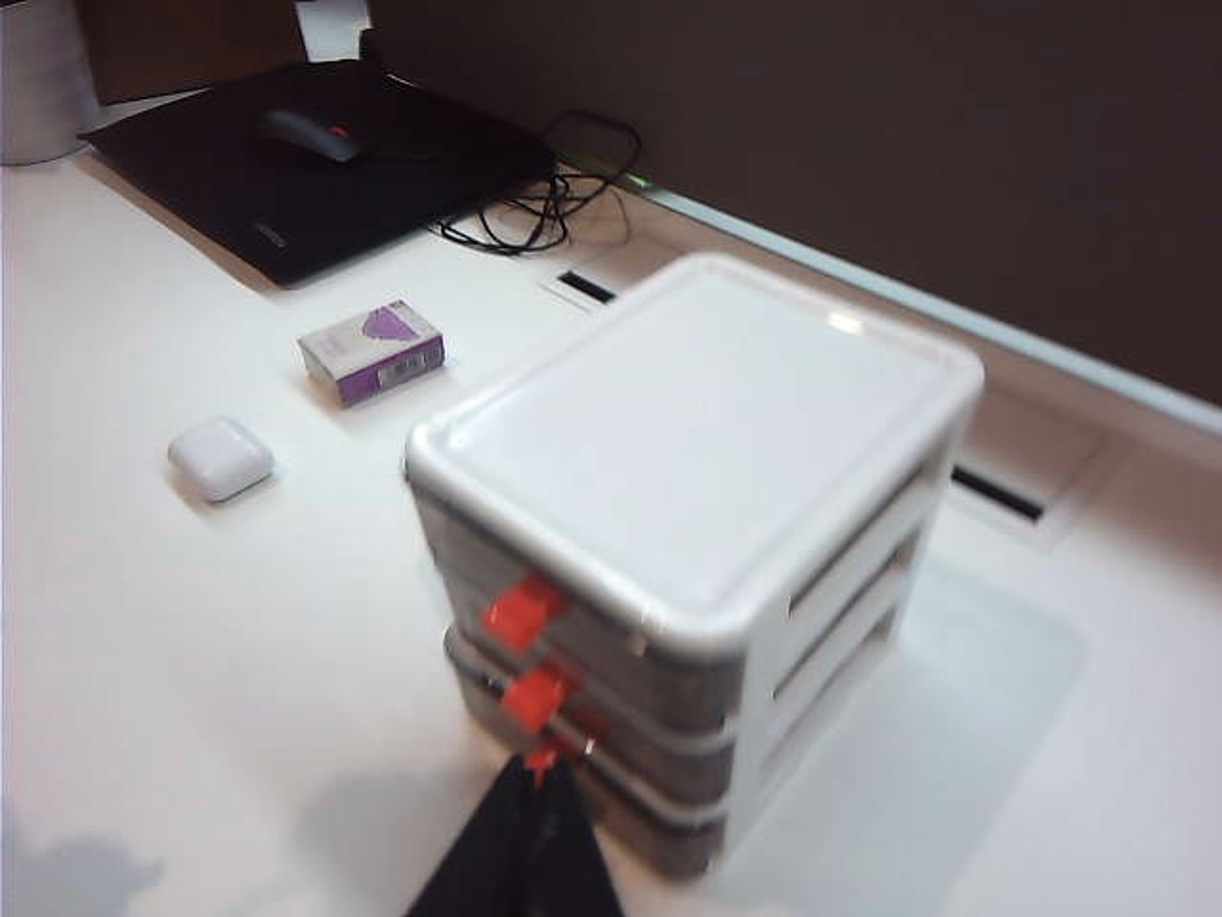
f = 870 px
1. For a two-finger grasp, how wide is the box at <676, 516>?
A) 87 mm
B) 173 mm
B
